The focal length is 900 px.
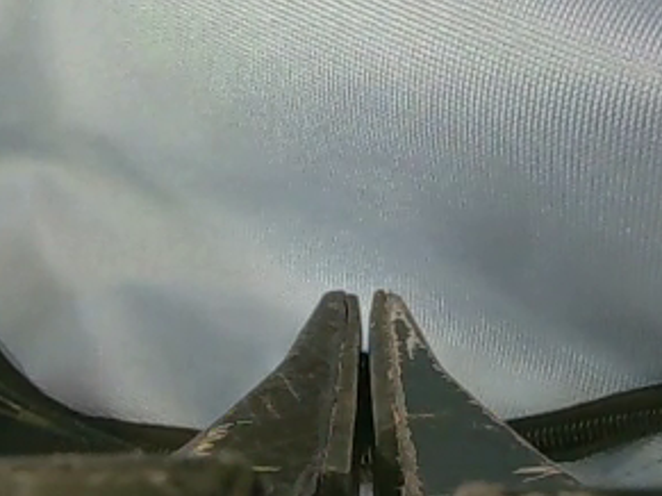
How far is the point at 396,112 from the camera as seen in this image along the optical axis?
0.563 ft

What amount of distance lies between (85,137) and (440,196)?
0.090 m

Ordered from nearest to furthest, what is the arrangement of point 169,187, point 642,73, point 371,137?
point 642,73 < point 371,137 < point 169,187

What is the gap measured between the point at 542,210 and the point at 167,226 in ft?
0.289

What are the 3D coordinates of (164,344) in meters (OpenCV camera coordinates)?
(-0.039, 0.022, 0.213)

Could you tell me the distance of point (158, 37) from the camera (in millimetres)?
194

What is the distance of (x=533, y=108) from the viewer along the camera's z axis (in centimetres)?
16.0

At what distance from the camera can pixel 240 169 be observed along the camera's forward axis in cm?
19.6

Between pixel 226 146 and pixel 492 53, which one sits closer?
pixel 492 53

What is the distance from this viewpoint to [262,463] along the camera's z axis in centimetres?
8.0

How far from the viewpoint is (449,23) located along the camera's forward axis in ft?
0.541

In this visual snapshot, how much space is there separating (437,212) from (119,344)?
0.288ft

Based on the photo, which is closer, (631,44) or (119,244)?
(631,44)

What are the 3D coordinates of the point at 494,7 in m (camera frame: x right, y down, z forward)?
(0.030, -0.045, 0.163)

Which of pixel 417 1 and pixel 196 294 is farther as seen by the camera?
pixel 196 294

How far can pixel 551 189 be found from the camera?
0.543ft

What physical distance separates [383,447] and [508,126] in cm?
9.2

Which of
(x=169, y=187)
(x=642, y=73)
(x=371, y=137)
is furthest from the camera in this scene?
(x=169, y=187)

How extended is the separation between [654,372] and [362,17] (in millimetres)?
90

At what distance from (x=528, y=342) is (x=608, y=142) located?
0.048 metres

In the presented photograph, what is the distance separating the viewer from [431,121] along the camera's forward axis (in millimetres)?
169

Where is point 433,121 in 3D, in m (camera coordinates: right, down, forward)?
(0.020, -0.024, 0.169)

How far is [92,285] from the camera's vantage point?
0.727ft
